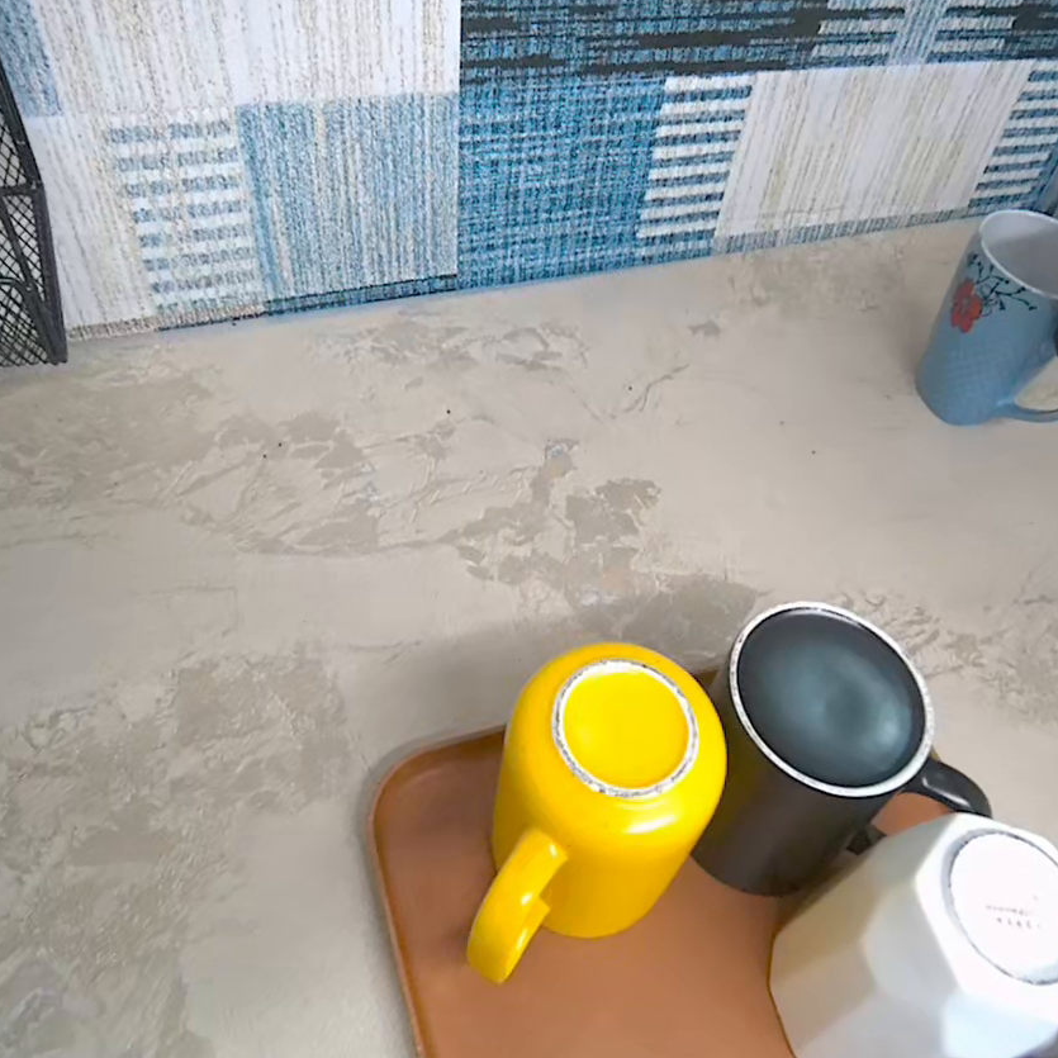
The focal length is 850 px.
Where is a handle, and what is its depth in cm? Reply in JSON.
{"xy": [509, 917], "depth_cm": 28.2}
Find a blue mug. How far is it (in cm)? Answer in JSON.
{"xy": [1024, 269], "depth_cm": 52.4}
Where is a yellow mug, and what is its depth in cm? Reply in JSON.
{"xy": [611, 781], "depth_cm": 28.5}
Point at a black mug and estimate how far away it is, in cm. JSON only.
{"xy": [821, 696], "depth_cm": 31.9}
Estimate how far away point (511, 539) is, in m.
0.47
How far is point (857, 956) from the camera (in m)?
0.29
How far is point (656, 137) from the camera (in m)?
0.58
